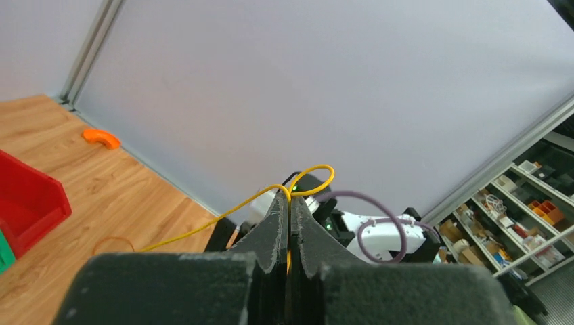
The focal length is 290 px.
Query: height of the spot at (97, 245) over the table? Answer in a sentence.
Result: Its height is 0.0 centimeters.
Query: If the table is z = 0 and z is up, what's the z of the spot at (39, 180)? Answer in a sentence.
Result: It's 7.1 centimeters up.
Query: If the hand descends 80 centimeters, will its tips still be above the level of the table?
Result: Nope
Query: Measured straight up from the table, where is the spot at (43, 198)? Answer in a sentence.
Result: Its height is 4.2 centimeters.
